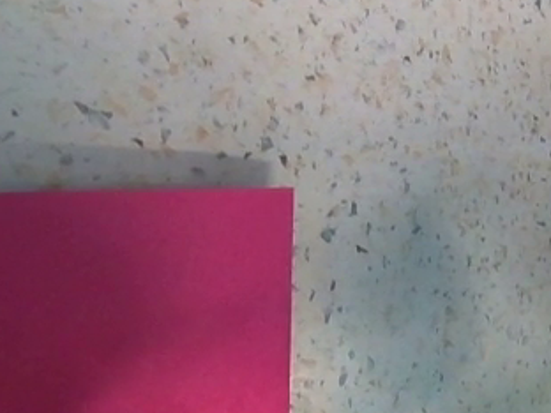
Between pixel (195, 348) and pixel (279, 274), what's the distance in m? Leave out the unit. Answer: 0.023
Between pixel (364, 371) and pixel (195, 348), which is further from where the shot was taken? Answer: pixel (364, 371)
Range to pixel (368, 334) in m? Leave out the unit. Answer: 0.165
Compared with pixel (495, 357), is pixel (279, 274) farther from the camera? Answer: No.
How far is pixel (165, 39) from me, looking through this camera in m? Leave out the unit. Answer: 0.126
Distance of pixel (288, 286) from the lens in m? Leave out the unit. Answer: 0.139
Roughly how far is pixel (165, 39) from pixel (368, 334) in the actual scene in m? Leave out the unit. Answer: 0.084
